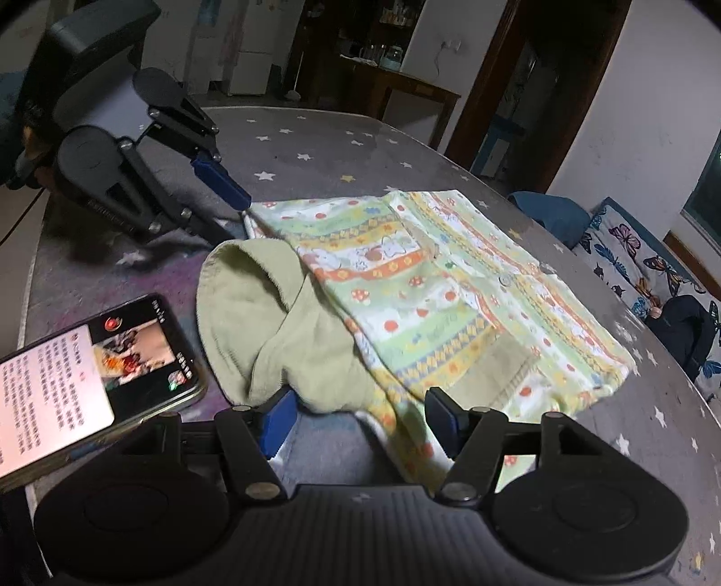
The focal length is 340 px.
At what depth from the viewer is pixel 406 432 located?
16.0 cm

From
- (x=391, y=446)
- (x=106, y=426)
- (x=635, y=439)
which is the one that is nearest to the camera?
(x=106, y=426)

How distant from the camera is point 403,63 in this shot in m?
2.376

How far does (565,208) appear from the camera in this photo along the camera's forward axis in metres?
1.339

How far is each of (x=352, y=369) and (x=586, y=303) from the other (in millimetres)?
354

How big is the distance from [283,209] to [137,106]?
0.464 ft

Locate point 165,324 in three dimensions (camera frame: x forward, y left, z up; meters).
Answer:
(0.160, 0.108, -0.009)

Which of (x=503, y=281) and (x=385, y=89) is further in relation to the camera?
(x=385, y=89)

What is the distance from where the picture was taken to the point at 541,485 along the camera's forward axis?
0.052m

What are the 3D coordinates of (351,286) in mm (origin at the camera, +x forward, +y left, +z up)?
(204, 7, 13)

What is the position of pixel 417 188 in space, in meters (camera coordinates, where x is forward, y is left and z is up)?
(0.428, -0.074, 0.160)

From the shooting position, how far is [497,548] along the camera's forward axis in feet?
0.129

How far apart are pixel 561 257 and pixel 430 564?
513 mm

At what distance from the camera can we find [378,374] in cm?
17.4

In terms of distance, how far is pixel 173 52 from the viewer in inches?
103.97

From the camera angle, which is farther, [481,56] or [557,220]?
[481,56]

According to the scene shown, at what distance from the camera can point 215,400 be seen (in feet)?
0.489

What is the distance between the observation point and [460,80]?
2.053m

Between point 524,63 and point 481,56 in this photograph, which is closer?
point 481,56

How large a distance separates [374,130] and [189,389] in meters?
0.628

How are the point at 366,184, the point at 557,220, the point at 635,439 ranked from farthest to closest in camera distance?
the point at 557,220, the point at 366,184, the point at 635,439

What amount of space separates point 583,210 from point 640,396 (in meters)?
1.642

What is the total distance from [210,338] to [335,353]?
0.068m
